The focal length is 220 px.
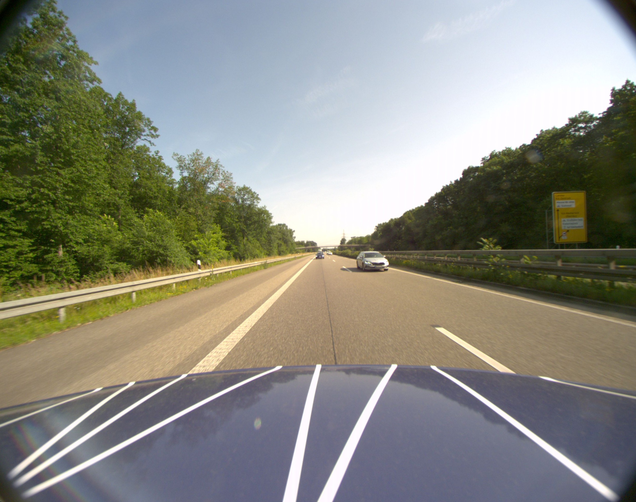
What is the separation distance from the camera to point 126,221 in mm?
36395

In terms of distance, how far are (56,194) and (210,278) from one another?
22.2m

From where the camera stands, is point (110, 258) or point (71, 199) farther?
point (110, 258)

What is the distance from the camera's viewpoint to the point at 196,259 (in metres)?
38.8

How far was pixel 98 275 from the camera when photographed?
24491mm

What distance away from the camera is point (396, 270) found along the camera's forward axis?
57.1ft

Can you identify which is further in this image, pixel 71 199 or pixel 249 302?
pixel 71 199

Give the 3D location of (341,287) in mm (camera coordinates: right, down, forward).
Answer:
(1013, 1528, 10177)

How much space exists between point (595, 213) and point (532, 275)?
129ft

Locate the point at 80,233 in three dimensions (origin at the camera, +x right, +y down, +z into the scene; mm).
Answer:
(-27672, -2364, 25924)

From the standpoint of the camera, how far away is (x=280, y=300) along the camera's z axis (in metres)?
7.84

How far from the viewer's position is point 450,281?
11.1 metres

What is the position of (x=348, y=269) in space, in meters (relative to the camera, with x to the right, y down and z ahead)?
(2.58, 1.38, 19.64)

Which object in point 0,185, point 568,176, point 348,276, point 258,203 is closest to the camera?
point 348,276

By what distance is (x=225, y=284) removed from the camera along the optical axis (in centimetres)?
1244

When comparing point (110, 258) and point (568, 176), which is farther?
point (568, 176)

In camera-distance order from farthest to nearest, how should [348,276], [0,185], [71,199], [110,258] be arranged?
[110,258], [71,199], [0,185], [348,276]

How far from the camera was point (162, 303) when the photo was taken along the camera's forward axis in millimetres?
7804

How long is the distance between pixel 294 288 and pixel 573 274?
950 centimetres

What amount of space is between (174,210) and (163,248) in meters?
32.8

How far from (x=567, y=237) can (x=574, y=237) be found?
1.98 ft

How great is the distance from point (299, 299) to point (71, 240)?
96.2 feet

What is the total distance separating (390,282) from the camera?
1095 cm
